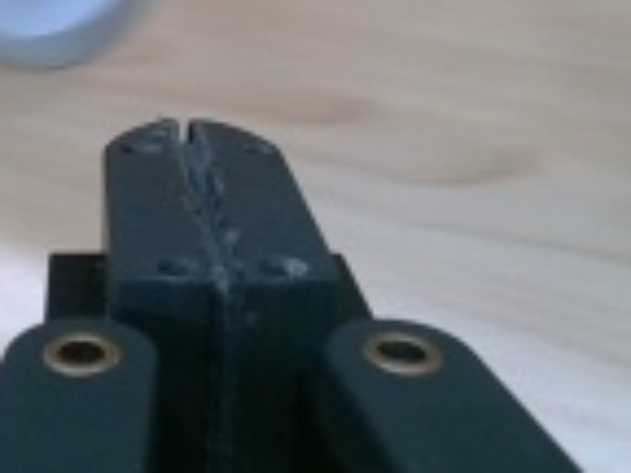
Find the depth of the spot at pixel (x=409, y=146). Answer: It's roughly 19.6 cm from the lens.
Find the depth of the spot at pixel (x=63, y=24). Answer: It's roughly 20.3 cm from the lens.
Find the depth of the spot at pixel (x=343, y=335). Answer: It's roughly 7.9 cm from the lens.
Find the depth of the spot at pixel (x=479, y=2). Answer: It's roughly 20.9 cm from the lens.
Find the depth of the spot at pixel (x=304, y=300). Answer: It's roughly 8.1 cm from the lens.
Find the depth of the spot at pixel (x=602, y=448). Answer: It's roughly 16.9 cm from the lens.
